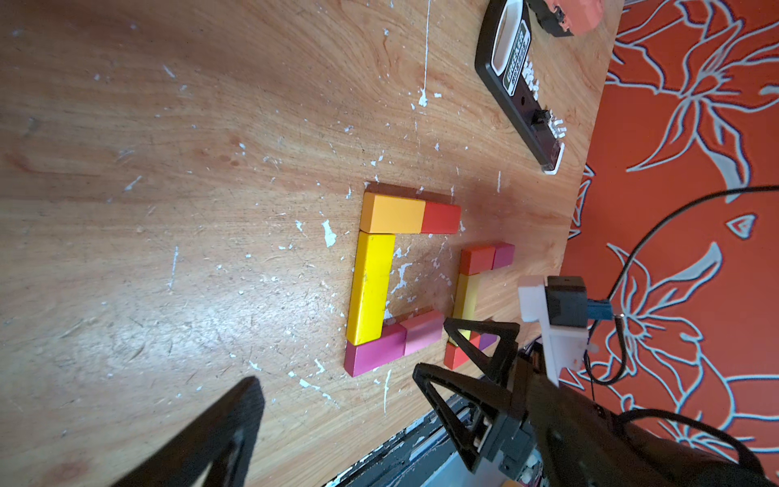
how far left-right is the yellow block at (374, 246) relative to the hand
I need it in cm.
1.5 centimeters left.
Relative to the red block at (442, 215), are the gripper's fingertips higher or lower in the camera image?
Lower.
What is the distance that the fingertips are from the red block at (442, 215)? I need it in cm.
Around 19.6 centimeters.
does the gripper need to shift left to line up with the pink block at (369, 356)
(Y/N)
Y.
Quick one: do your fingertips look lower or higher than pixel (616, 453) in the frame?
Higher.
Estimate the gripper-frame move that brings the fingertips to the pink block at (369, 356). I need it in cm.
2.2 centimeters left, 11.3 centimeters down, 11.1 centimeters forward.
